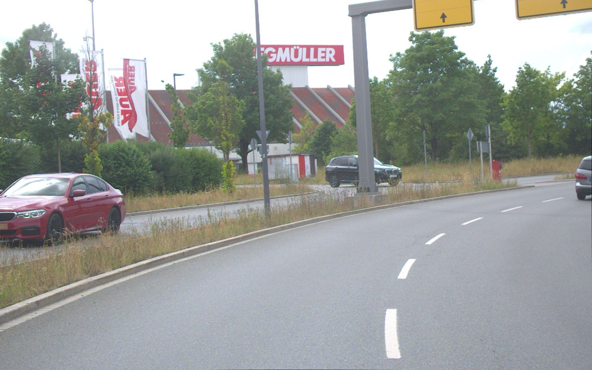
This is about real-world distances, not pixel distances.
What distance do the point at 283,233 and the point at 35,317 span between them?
40.8ft

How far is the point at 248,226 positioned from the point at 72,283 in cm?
1035

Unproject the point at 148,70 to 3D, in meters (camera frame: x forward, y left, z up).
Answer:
(55.77, 7.67, 5.81)

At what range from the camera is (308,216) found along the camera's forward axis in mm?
27623

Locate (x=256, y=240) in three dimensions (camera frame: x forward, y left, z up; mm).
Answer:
(21205, 755, -1178)

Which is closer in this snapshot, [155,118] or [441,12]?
[441,12]

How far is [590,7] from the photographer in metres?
31.9

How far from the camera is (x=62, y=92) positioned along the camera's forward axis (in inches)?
1719

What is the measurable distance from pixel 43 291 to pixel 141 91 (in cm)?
4369

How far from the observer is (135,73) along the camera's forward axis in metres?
55.0

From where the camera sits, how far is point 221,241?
20.1 metres

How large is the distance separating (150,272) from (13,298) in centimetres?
330

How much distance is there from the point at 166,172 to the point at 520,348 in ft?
136

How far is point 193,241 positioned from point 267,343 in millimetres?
10796

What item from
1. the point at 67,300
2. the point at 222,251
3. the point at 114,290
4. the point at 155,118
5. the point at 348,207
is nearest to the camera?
the point at 67,300

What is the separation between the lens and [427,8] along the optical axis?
3401cm

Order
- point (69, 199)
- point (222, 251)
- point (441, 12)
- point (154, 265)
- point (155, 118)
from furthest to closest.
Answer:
point (155, 118)
point (441, 12)
point (69, 199)
point (222, 251)
point (154, 265)

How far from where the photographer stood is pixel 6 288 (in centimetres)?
1225

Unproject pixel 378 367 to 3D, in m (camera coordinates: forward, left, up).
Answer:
(8.18, -0.65, -1.43)

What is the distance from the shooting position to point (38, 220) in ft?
70.8

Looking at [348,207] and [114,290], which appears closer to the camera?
[114,290]

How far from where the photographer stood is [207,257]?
17445 millimetres

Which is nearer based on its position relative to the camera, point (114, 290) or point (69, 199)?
point (114, 290)
